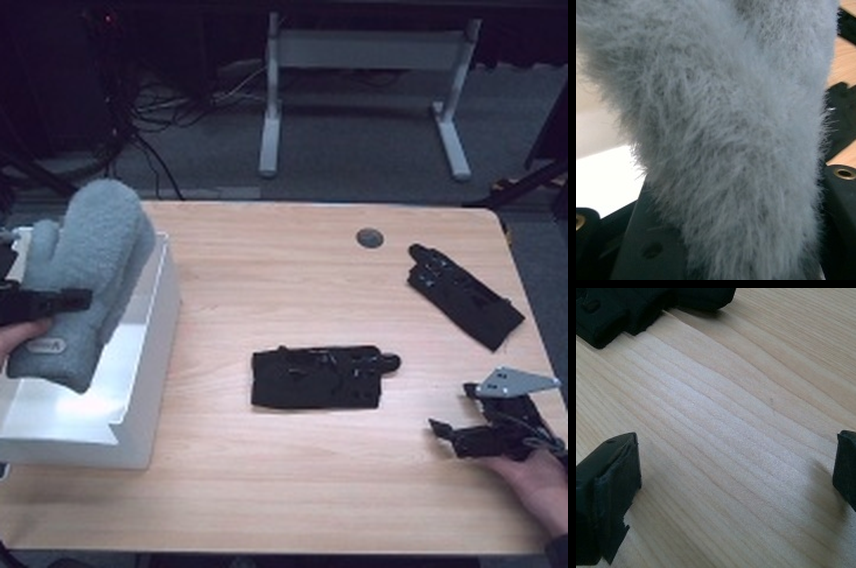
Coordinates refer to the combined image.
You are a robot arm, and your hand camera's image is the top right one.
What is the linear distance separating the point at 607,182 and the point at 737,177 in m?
0.261

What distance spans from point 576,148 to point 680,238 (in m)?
0.274

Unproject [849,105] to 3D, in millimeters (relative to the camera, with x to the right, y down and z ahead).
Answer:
(229, -59, 424)

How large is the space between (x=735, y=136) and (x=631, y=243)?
3.3 centimetres

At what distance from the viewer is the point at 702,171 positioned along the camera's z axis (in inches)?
2.23

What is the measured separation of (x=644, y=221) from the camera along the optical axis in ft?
0.206

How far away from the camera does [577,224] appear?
64 millimetres

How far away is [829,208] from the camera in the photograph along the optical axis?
0.227 ft

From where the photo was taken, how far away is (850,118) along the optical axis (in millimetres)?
413

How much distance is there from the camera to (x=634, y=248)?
5.5 cm

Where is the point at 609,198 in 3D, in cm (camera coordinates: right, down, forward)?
(-11.5, 6.4, 27.5)

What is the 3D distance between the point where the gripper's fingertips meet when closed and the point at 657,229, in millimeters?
61

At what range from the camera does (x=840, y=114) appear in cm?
40.8

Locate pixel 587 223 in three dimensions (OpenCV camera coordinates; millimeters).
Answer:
(-32, 21, 64)

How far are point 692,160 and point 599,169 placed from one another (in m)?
0.262

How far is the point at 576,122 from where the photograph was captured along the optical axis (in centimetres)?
29.9

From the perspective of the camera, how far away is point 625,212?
0.243 ft

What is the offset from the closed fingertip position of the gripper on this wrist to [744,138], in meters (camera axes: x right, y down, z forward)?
(-0.007, -0.007, -0.055)
